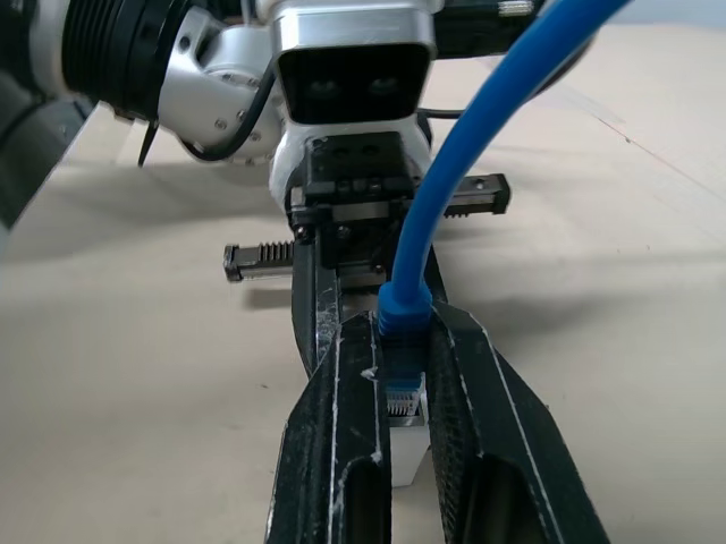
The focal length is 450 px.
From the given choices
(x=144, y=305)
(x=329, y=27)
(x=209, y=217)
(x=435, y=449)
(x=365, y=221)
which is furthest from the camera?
(x=209, y=217)

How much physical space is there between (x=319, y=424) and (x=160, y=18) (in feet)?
0.621

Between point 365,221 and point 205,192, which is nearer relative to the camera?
point 365,221

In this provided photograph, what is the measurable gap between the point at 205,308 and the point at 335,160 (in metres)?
0.079

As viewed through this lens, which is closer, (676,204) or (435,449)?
(435,449)

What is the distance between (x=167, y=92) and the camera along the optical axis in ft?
0.637

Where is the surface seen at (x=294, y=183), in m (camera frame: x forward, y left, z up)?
(0.151, 0.021, 0.030)

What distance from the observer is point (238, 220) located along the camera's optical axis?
0.714 feet

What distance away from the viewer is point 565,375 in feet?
0.495

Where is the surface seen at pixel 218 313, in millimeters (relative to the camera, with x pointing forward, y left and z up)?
(171, 53, -16)

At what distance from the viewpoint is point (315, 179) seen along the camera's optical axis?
0.441 ft

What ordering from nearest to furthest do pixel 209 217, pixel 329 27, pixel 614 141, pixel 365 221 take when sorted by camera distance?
pixel 329 27, pixel 365 221, pixel 209 217, pixel 614 141

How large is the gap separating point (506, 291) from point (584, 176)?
12.5 centimetres

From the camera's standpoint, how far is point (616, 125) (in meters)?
0.319

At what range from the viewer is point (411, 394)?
99 millimetres

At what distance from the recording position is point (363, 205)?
0.443 feet

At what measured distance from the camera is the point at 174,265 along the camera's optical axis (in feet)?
0.632

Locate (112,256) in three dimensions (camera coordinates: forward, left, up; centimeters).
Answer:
(19.8, 10.9, 0.7)

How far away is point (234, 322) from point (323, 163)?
0.229ft

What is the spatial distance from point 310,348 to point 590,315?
116 mm

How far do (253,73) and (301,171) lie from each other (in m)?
0.076

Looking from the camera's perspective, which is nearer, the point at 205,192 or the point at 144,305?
the point at 144,305

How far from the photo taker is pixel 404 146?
0.473ft
